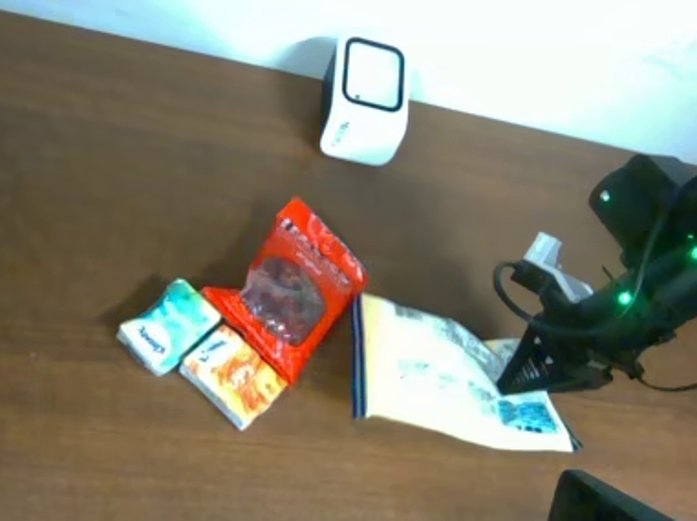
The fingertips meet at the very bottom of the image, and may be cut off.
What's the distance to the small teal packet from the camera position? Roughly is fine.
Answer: 0.49 meters
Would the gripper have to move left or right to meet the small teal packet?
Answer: Left
